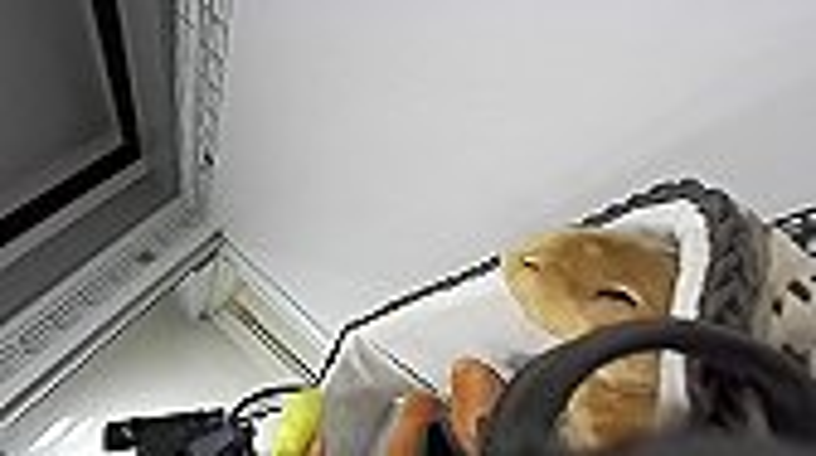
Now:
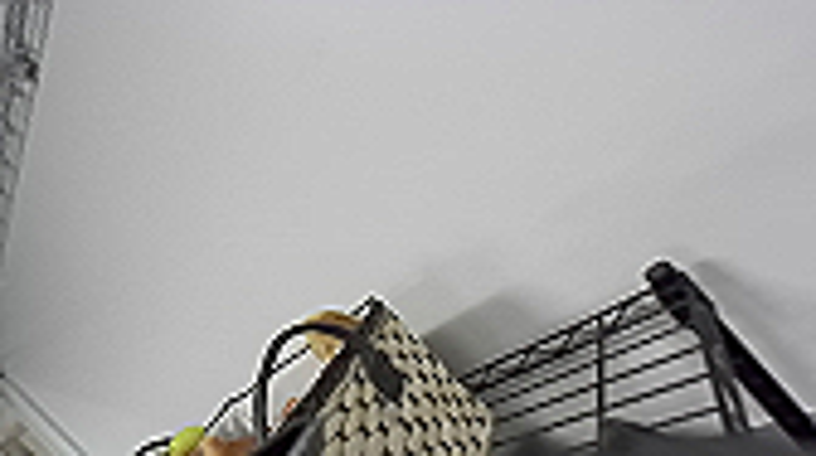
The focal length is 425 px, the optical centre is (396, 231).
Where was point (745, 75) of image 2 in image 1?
out of view
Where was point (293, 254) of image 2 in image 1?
[582, 50]
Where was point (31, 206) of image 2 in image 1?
[242, 67]
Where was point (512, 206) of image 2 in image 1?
out of view
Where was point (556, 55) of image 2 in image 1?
out of view
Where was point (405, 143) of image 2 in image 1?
out of view
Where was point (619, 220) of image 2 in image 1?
out of view
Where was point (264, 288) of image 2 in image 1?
[524, 111]
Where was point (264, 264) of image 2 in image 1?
[531, 75]
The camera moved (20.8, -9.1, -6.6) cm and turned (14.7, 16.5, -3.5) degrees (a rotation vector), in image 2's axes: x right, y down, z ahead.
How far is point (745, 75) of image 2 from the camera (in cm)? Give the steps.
Match in image 1: out of view, so can't triangulate
Depth by eye ≈ 29.5 cm
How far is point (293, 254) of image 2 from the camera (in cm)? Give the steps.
Match in image 1: (582, 50)
Lens distortion: small
Corrected for the turn = (582, 50) rotated by (-14.7, -16.5, 3.5) degrees = (448, 184)
Parallax in x = 448 - 293 = 155 px
Pixels from centre = 448 - 396 = 52 px
Depth = (focal length * move right - pixels from centre * move ahead) / parallax = (425 * 20.8 - 52 * (-6.6)) / 155 = (8840 - (-343.2)) / 155 = 9183.2 / 155 = 59.2 cm
